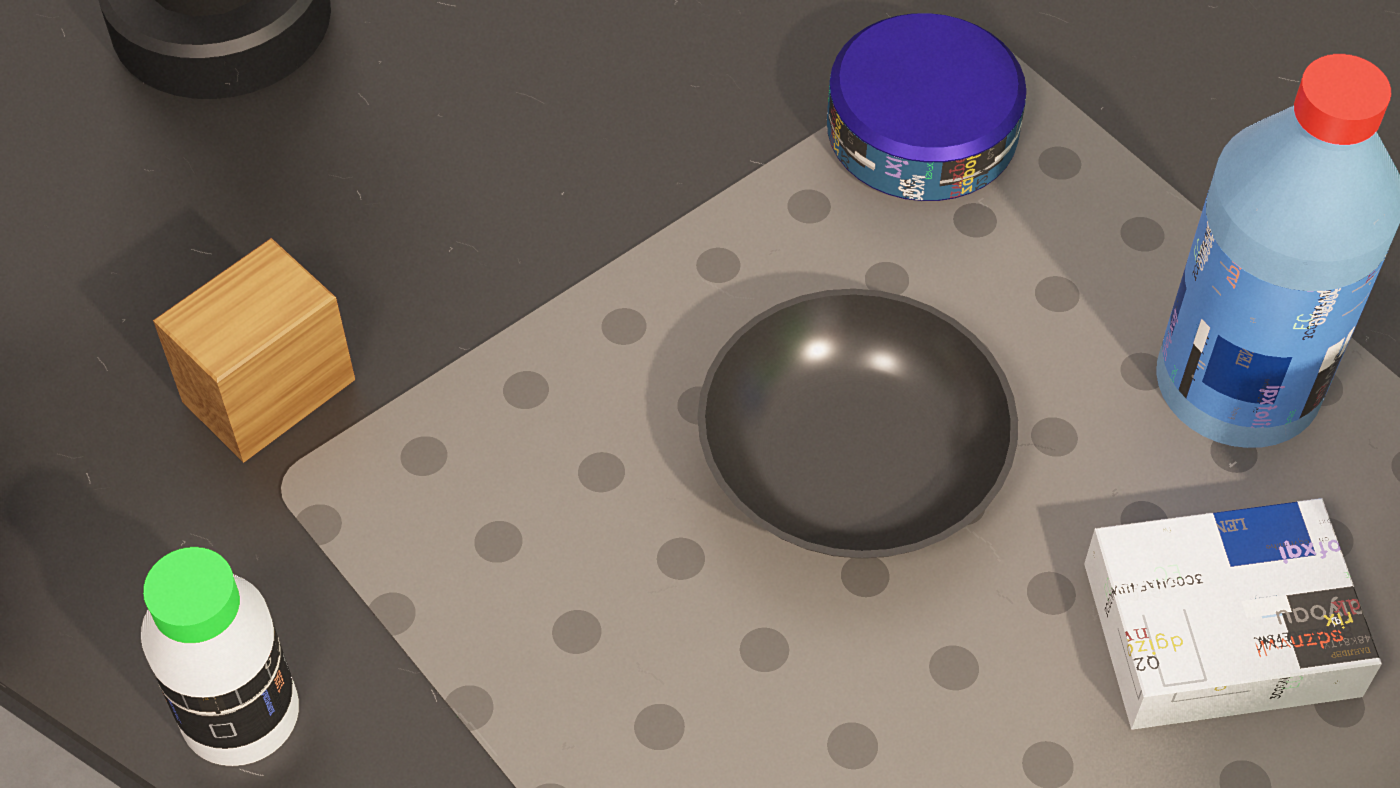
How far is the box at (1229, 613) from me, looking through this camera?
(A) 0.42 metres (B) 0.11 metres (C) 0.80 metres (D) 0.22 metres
C
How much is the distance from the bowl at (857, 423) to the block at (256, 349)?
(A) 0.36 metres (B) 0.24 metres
B
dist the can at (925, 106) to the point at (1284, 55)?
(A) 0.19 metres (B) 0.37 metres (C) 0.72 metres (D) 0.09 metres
A
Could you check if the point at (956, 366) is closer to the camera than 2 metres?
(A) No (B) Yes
B
